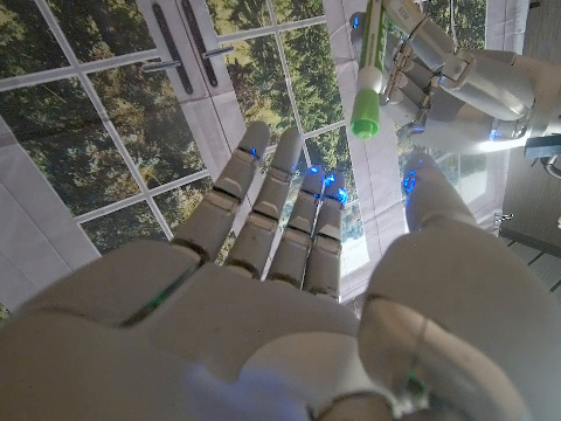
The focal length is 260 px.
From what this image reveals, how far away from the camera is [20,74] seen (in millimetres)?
440

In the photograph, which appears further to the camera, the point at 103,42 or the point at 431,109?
the point at 103,42

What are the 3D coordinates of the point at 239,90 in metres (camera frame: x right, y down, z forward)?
(-0.074, -0.213, 0.530)

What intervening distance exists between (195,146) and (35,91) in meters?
0.22

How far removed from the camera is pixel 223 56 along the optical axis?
0.51m

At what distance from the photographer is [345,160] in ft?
2.12

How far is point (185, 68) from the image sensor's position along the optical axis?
494mm

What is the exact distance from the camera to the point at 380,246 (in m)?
0.76

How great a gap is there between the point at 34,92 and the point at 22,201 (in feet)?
0.51

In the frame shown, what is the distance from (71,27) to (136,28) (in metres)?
0.08

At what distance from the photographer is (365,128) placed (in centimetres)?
15.4

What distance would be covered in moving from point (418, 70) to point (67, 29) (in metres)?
0.49

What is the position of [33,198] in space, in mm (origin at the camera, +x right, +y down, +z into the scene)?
(-384, -17, 484)

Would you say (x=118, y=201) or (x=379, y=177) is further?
(x=379, y=177)

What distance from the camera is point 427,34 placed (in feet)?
0.55

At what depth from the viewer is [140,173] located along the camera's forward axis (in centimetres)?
51.9

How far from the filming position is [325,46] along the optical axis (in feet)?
1.83

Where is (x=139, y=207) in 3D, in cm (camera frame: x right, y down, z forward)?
(-25.4, -0.4, 53.4)

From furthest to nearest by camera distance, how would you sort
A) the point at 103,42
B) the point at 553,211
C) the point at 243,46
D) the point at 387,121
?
the point at 553,211, the point at 387,121, the point at 243,46, the point at 103,42

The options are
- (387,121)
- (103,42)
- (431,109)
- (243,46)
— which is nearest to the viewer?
(431,109)

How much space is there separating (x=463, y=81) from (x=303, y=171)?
1.502 ft

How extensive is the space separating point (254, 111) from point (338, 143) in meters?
0.21

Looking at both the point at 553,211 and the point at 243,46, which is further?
the point at 553,211
